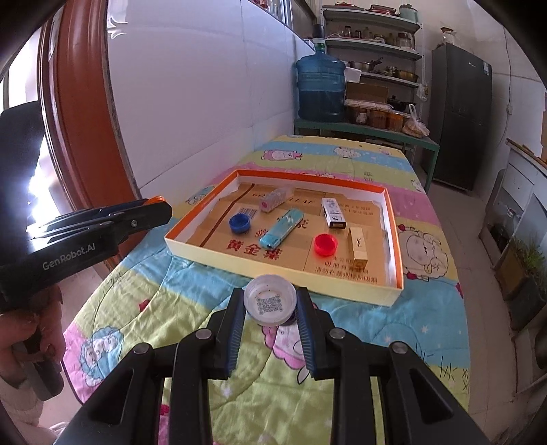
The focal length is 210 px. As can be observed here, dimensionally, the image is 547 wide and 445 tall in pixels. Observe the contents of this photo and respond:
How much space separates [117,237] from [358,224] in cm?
30.4

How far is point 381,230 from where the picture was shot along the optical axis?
291 millimetres

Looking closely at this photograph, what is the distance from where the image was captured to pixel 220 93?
419mm

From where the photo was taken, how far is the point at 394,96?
4.972ft

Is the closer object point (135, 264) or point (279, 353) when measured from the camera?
point (279, 353)

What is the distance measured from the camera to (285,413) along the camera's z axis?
13.1 cm

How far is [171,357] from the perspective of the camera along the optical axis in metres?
0.07

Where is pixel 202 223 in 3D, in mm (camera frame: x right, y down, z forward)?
(-115, -25, 331)

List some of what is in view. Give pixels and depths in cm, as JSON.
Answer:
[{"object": "red cap", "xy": [325, 244], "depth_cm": 27.2}, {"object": "gold lipstick box", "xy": [358, 248], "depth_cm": 24.5}, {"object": "blue cap", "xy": [239, 223], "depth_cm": 31.0}, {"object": "cartoon-print cloth", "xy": [424, 212], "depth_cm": 33.1}, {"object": "white cap", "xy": [270, 304], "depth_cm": 11.5}, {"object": "light-blue lighter", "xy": [282, 228], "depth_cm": 29.0}]

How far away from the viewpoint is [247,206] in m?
0.35

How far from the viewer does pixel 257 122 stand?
0.64 m

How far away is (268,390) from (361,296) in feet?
0.44

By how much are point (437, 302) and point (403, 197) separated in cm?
25.5

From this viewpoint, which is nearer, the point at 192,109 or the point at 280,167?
the point at 192,109

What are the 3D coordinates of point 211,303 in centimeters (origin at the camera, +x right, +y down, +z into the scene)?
(-6.8, 7.2, 22.2)

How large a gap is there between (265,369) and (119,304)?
206 millimetres

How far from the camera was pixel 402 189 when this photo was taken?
40.2 cm

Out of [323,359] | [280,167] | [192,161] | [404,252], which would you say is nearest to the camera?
[323,359]
